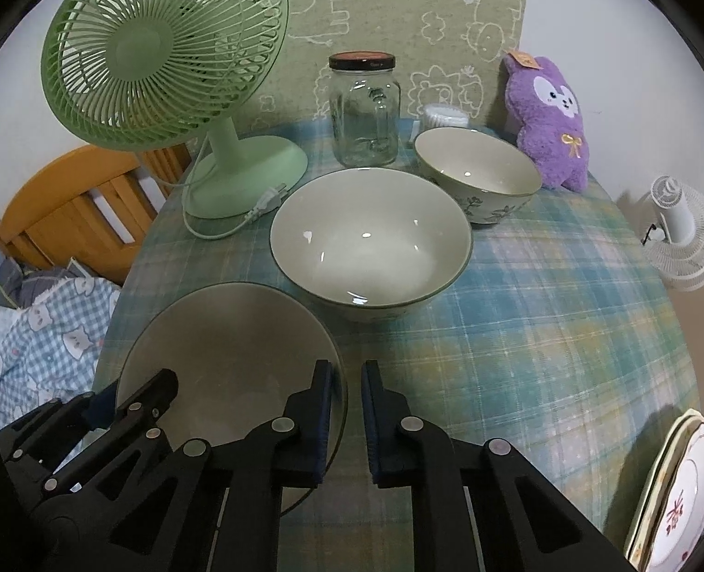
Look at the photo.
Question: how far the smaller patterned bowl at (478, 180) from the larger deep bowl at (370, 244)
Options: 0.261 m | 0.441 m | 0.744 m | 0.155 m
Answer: 0.155 m

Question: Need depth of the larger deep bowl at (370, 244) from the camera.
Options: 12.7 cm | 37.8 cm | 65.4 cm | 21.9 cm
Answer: 21.9 cm

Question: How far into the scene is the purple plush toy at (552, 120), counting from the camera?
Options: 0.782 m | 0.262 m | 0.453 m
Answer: 0.262 m

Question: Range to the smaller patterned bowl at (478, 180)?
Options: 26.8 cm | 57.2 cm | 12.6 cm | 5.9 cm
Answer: 26.8 cm

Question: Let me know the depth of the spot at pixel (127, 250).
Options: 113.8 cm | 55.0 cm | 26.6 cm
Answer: 55.0 cm

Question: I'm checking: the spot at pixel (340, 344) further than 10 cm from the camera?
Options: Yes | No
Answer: Yes

